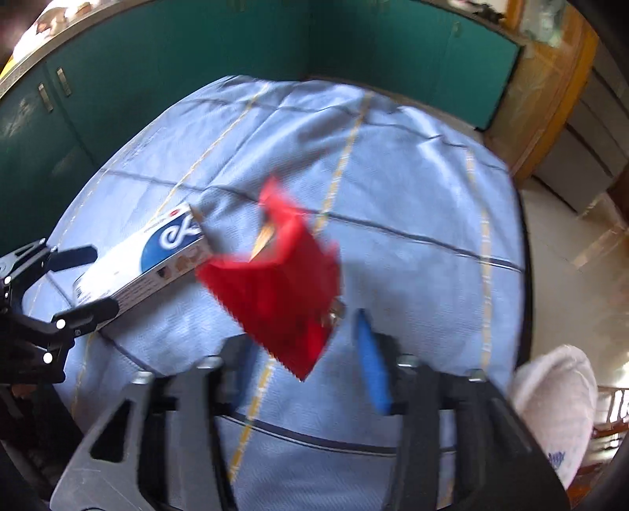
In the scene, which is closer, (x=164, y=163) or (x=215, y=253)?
(x=215, y=253)

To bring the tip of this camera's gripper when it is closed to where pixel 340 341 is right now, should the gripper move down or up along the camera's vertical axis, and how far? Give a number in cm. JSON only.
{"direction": "down", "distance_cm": 2.0}

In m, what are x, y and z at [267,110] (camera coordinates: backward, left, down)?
(-0.281, 0.058, -0.194)

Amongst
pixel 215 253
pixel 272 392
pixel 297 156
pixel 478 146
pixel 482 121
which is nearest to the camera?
pixel 272 392

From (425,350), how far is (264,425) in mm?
119

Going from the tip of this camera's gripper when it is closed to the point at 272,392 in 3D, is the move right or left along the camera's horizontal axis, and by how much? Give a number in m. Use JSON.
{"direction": "left", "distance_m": 0.025}

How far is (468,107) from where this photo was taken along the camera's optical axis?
1.096 metres

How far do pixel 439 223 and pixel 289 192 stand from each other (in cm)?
13.9

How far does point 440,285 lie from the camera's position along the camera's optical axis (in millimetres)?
169

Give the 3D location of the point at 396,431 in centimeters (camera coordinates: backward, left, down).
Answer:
(-12.0, -5.6, 11.5)

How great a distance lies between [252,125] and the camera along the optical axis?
0.266 meters

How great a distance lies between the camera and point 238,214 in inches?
7.85

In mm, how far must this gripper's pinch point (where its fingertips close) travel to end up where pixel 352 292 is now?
47

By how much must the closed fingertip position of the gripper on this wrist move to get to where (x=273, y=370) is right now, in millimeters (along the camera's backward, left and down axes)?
(-11, 25, 37)

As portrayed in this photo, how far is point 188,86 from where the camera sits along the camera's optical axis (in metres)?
0.631

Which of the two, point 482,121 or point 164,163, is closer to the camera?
point 164,163

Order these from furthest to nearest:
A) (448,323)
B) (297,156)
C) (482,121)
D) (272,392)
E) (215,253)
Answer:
(482,121) → (297,156) → (215,253) → (448,323) → (272,392)

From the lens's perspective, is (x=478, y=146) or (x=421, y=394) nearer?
(x=421, y=394)

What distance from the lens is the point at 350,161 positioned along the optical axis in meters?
0.233

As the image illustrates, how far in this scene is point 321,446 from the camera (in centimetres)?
11.6

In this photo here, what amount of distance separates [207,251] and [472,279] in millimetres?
217

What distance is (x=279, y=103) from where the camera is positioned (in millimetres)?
288

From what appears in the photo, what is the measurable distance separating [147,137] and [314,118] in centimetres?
24.6

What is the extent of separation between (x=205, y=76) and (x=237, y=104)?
671mm

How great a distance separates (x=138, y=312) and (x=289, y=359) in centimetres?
14.3

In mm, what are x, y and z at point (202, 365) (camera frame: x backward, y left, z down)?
(-75, 39, 40)

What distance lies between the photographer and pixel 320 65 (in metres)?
1.288
